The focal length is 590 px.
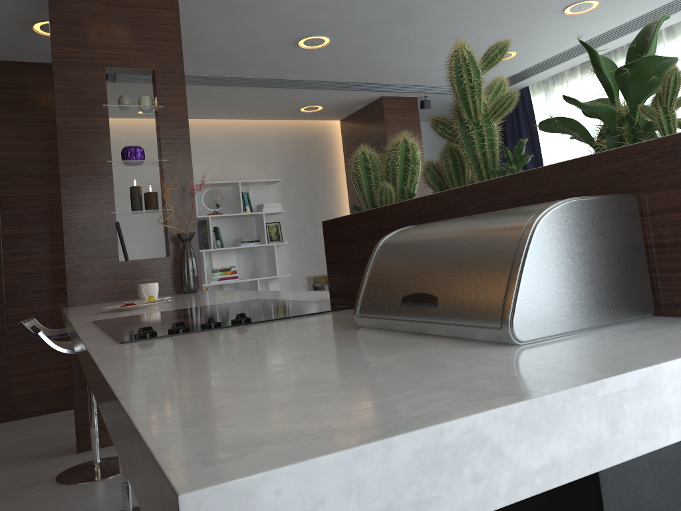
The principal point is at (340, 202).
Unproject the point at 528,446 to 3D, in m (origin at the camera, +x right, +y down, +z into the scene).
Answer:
(0.12, 0.16, 0.38)

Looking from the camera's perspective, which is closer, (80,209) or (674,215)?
(674,215)

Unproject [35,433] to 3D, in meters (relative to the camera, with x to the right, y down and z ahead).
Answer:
(-1.87, 1.41, 3.60)

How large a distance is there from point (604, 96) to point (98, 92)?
4730mm

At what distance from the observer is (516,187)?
88cm

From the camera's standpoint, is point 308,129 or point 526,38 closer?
point 526,38

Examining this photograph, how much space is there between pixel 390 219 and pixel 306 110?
5.51 meters

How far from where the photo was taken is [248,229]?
6712 mm

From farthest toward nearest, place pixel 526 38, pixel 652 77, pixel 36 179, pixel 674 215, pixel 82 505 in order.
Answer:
pixel 526 38
pixel 36 179
pixel 82 505
pixel 652 77
pixel 674 215

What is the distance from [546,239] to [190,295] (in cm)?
261

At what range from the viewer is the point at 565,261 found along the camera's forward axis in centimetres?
63

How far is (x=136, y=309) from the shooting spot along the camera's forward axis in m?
2.16

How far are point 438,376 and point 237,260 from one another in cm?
627

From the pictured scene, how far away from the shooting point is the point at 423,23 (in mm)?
4440

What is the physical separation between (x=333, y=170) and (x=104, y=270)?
4298 mm

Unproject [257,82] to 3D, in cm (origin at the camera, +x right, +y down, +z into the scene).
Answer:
(-76, -111, 542)

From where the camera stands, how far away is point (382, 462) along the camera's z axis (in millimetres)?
337

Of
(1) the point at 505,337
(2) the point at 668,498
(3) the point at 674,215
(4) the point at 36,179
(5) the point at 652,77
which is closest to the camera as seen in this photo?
(2) the point at 668,498

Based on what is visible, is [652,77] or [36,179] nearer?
[652,77]

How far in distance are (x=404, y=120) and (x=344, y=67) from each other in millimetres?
1389

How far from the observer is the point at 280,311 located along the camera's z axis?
1.31 metres

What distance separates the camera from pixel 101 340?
3.62ft

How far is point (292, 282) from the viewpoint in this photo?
6868mm
